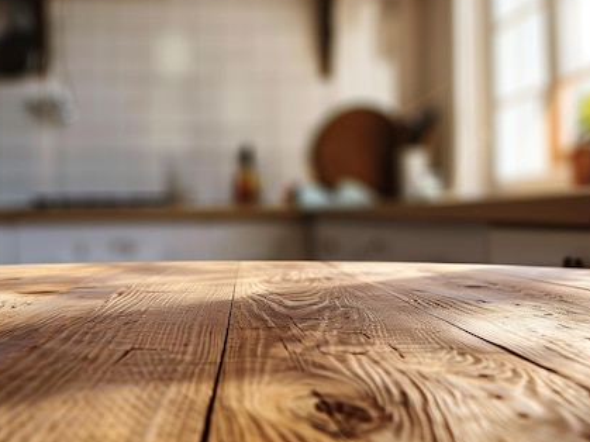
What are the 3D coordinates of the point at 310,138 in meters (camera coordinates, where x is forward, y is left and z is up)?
(3.55, -0.07, 0.37)

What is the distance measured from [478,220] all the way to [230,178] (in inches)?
73.7

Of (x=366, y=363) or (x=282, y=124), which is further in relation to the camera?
(x=282, y=124)

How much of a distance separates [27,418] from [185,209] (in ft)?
8.74

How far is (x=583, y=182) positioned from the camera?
1.99 m

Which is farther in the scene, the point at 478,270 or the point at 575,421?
the point at 478,270

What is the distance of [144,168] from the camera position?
3436 mm

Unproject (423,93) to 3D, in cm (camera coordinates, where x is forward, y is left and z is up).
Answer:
(361, -59, 59)

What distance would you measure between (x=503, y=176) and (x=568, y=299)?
8.50ft

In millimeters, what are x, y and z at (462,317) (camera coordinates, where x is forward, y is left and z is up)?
(521, -110, -63)

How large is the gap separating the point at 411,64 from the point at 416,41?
0.11 meters

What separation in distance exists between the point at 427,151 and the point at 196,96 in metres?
1.06

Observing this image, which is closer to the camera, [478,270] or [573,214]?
[478,270]

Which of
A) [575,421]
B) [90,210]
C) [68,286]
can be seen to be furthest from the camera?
[90,210]

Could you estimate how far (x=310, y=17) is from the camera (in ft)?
11.5

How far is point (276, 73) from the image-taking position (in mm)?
3510

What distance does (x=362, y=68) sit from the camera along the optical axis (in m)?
3.58

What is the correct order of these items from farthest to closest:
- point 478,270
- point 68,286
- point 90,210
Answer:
point 90,210 → point 478,270 → point 68,286

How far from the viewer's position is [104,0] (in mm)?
3389

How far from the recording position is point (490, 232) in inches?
69.4

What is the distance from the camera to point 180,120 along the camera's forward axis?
3458 millimetres

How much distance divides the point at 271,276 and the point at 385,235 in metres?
1.52

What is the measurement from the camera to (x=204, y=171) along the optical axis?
348 cm
